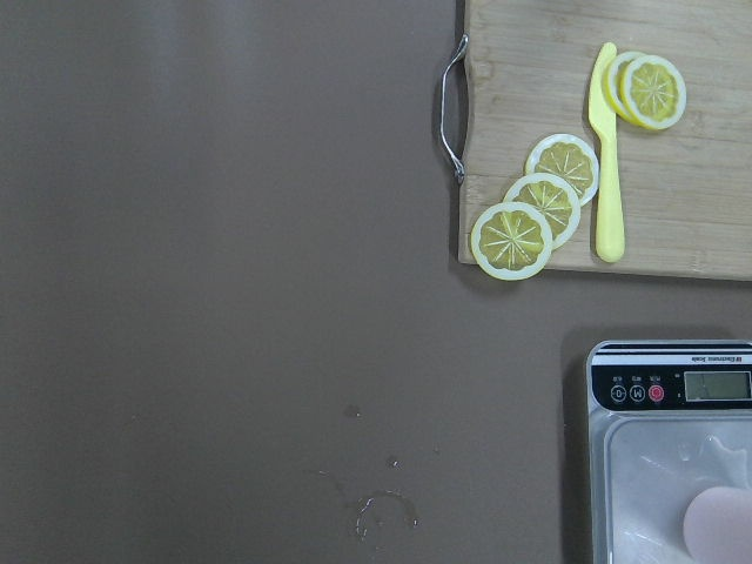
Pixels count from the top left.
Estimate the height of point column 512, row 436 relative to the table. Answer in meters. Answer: 0.000
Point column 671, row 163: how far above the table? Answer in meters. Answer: 0.016
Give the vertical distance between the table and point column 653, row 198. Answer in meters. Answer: 0.016
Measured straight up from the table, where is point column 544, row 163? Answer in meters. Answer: 0.022
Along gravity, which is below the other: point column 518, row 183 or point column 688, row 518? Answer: point column 518, row 183
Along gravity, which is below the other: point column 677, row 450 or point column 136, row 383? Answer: point column 136, row 383
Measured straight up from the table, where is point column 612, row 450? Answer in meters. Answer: 0.037
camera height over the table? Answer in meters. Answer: 0.402
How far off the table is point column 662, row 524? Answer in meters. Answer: 0.039
